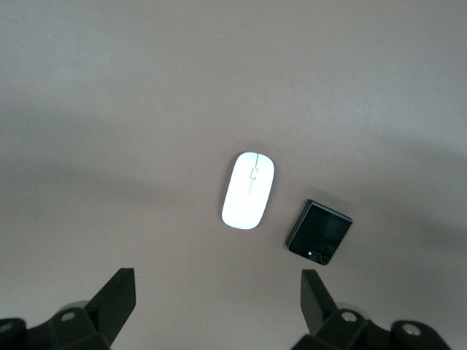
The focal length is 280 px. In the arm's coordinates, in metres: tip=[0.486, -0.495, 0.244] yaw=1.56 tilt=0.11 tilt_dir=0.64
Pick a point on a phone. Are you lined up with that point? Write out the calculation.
Phone: at (319, 232)
Going straight down, the gripper lands at: (217, 191)
Error right in the picture ≈ 0.146 m
Error up in the picture ≈ -0.062 m
Picture right, in the arm's axes = (cos(yaw), sin(yaw)) = (cos(1.56), sin(1.56)) = (0.011, 1.000)
Picture up, in the arm's axes = (-sin(yaw), cos(yaw)) = (-1.000, 0.011)
Move = error right × picture right + error up × picture up = 0.146 × (0.011, 1.000) + (-0.062) × (-1.000, 0.011) = (0.064, 0.145) m
New position = tip + move = (0.486, -0.495) + (0.064, 0.145) = (0.550, -0.350) m
Length of the move = √(0.064² + 0.145²) = 0.158 m
Lined up (within 0.02 m)? 0.158 ≥ 0.02, so no
